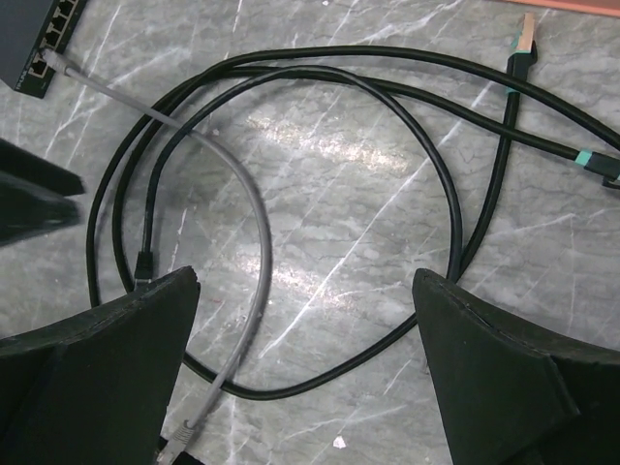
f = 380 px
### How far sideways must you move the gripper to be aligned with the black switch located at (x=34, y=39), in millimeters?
The TCP must translate sideways to align with the black switch located at (x=34, y=39), by 242 mm left.

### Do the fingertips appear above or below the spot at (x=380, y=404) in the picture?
In the picture, the fingertips are above the spot at (x=380, y=404).

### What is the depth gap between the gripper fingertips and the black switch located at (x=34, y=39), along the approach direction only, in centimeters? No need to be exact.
In the pointing direction, the distance still to close between the jaws and the black switch located at (x=34, y=39) is 25 cm.

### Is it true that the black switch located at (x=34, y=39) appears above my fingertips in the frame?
Yes.

